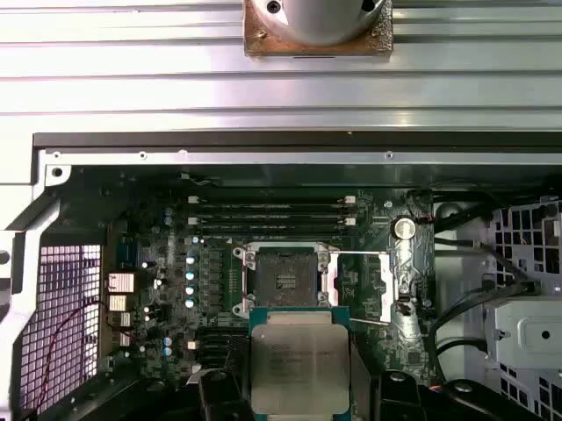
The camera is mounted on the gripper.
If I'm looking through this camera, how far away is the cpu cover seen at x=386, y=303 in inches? Somewhere near 12.9 inches.
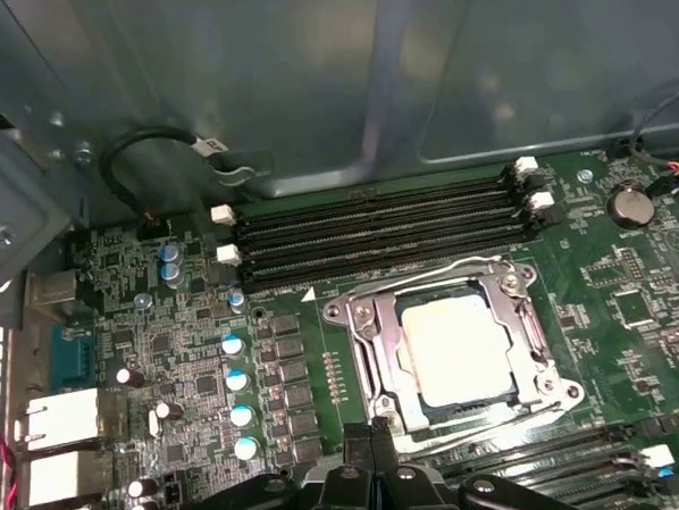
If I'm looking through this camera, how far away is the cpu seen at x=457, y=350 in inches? Somewhere near 7.4 inches.
